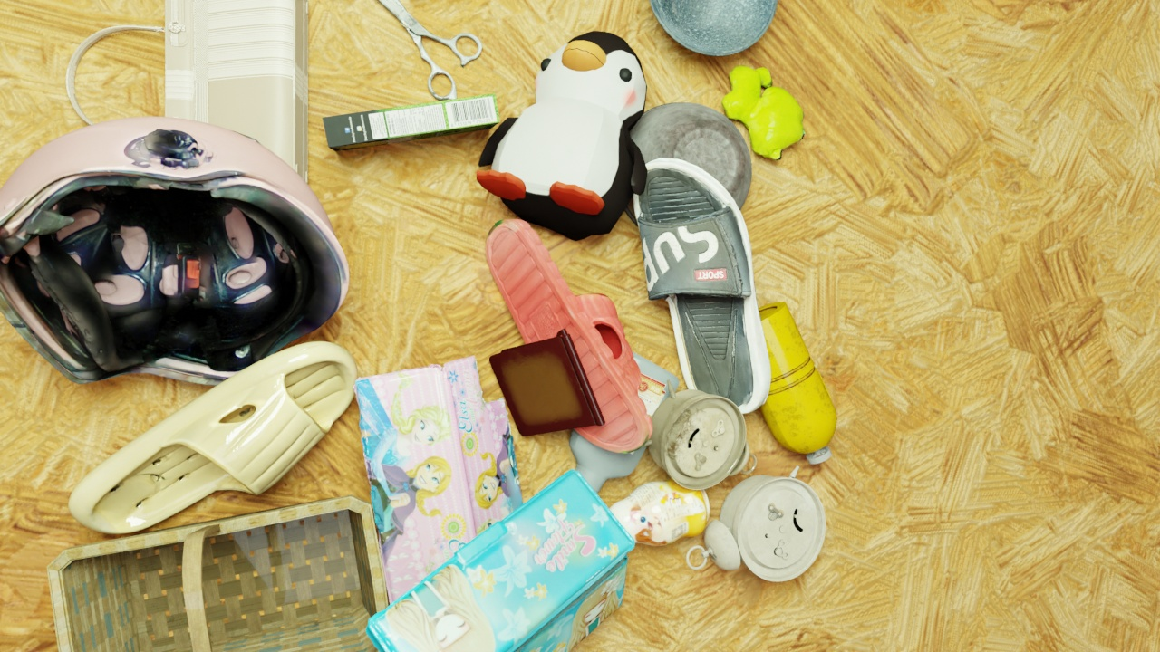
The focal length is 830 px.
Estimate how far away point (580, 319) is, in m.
0.748
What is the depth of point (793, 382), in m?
0.814
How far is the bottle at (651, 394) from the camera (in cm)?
81.9
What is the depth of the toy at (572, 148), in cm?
78.3
